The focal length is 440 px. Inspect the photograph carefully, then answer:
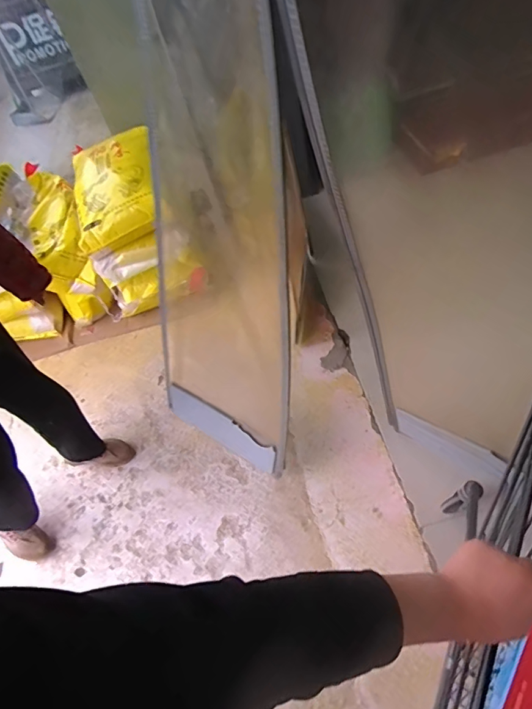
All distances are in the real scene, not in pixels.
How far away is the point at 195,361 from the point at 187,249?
39.9cm

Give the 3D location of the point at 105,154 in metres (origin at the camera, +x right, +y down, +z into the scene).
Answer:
(-0.608, -0.759, 1.670)

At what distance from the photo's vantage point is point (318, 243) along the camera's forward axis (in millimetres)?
1808

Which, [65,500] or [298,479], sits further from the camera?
[65,500]

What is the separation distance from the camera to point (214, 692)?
27.9 centimetres

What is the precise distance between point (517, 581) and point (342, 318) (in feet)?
4.107

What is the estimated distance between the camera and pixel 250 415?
5.107 feet

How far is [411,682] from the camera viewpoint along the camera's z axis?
3.404 feet

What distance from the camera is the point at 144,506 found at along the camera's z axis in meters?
1.442

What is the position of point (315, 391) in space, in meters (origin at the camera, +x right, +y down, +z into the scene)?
(0.170, 0.127, 1.520)

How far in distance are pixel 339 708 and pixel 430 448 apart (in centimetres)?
66.7

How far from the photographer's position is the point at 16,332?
6.402 feet

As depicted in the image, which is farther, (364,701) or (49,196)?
(49,196)

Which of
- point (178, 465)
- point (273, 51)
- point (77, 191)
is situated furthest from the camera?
point (77, 191)

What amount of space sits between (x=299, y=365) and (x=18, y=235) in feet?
4.063

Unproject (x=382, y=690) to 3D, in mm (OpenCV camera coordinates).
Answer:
(276, 794, 1050)

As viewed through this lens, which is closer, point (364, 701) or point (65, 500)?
point (364, 701)

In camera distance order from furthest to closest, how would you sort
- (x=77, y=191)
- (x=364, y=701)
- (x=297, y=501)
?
(x=77, y=191), (x=297, y=501), (x=364, y=701)

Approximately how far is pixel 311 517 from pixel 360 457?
0.765 ft

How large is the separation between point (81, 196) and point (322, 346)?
41.45 inches

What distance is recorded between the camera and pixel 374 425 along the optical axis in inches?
55.00

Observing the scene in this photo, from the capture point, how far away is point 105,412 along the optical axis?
5.488 ft

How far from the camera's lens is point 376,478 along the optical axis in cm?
130.9
